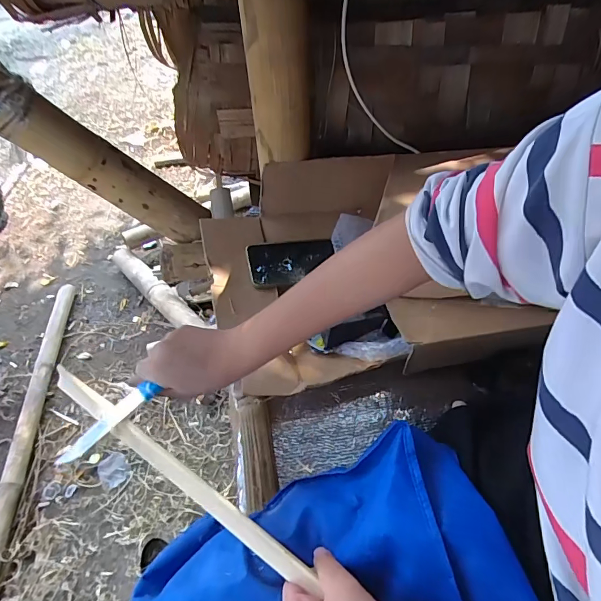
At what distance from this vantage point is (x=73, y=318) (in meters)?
1.41

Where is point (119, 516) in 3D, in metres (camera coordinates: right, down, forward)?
(-0.451, 0.538, 1.031)

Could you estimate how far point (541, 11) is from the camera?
680 millimetres

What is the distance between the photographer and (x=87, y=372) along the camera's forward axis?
1.29 m

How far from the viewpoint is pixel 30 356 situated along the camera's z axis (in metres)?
1.33

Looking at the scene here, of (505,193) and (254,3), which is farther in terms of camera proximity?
(254,3)

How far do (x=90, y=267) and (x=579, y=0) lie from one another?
5.060 ft

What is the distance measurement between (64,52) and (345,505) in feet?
8.64

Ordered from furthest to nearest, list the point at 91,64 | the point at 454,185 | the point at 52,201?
the point at 91,64 > the point at 52,201 > the point at 454,185

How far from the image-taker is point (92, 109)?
195.3 cm

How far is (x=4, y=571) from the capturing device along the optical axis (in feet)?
3.11

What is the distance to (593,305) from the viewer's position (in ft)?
0.75

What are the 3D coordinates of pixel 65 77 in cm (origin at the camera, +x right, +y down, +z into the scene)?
(-115.0, -109.4, 203.3)

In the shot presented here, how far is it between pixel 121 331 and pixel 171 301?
0.20 m

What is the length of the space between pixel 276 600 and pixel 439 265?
0.30m

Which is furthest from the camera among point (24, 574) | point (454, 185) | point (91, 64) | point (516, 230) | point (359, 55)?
point (91, 64)

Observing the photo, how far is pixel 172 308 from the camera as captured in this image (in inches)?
52.66

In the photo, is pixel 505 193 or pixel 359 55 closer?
pixel 505 193

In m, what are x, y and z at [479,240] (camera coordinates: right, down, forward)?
(0.127, -0.042, 0.294)

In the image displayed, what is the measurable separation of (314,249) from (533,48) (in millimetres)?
528

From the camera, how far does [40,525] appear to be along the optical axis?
1.02 meters

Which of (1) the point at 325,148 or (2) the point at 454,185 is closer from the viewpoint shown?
(2) the point at 454,185

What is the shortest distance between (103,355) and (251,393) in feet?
3.29
